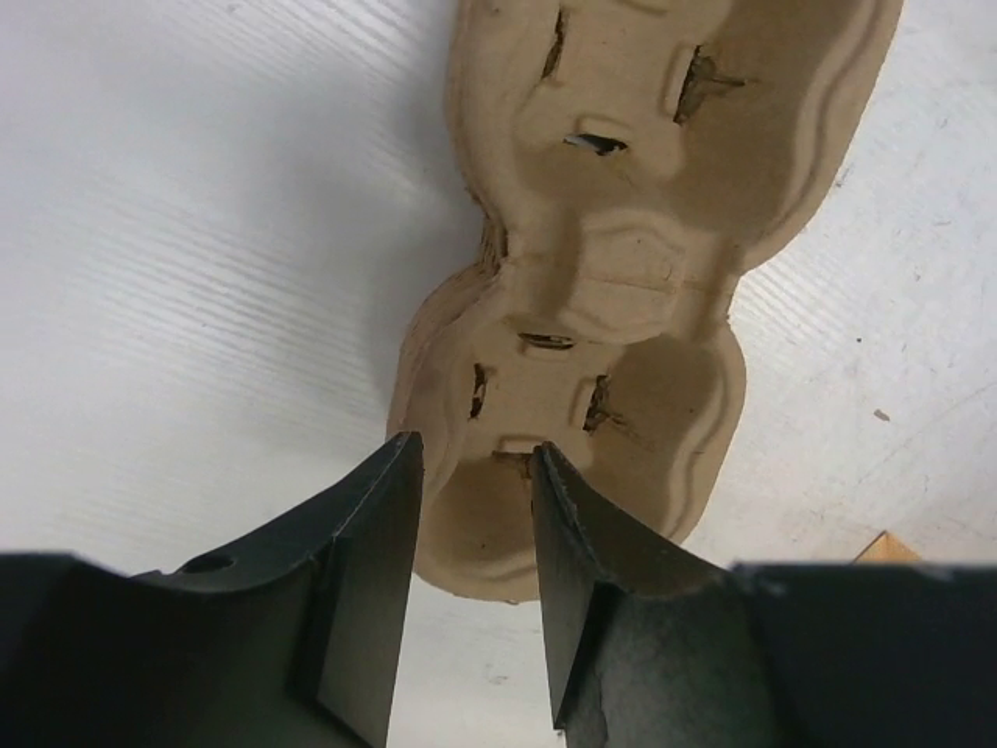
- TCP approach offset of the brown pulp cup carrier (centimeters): 9
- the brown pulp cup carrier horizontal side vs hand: right
